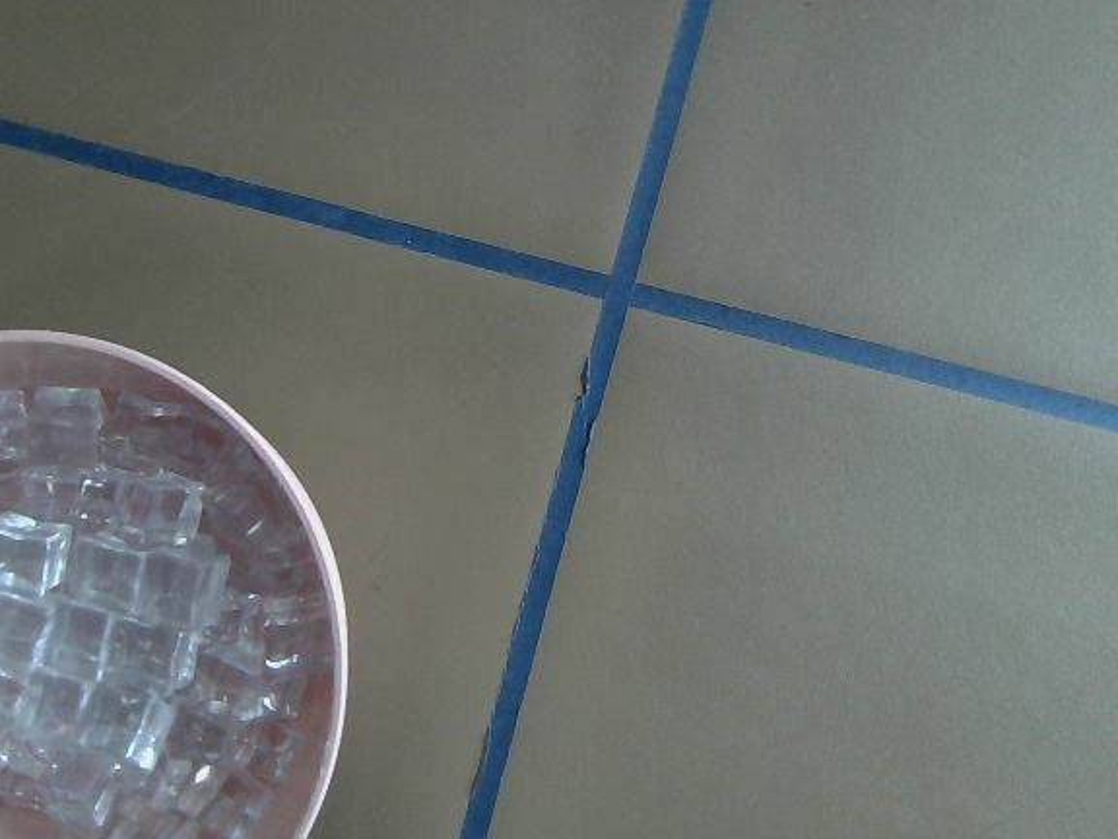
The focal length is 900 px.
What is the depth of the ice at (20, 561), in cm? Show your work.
Real span: about 2.5 cm
Opposite edges: (17, 591), (26, 516)
Apparent span = sqrt((26 - 17)^2 + (591 - 516)^2) = 76 px
Distance from the camera = focal length * real span / apparent span = 900 * 2.5 / 76 = 29.6 cm
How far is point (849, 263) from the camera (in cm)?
36.1
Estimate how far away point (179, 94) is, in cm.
37.5
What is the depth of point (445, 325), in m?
0.366
